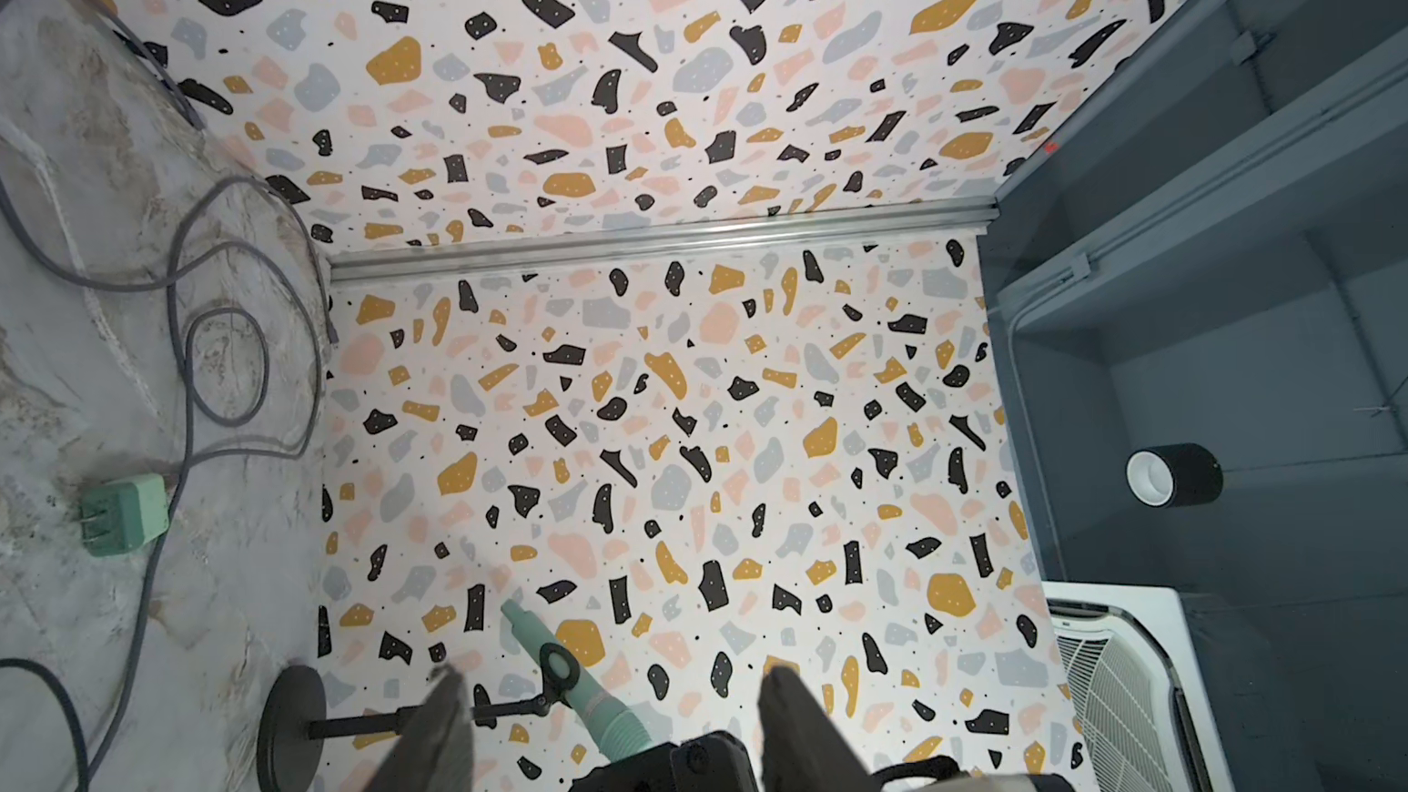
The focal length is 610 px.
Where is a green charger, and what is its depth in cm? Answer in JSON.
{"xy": [125, 509], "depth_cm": 39.3}
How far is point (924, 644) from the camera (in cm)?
82.1
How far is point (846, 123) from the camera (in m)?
0.704
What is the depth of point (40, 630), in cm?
35.6
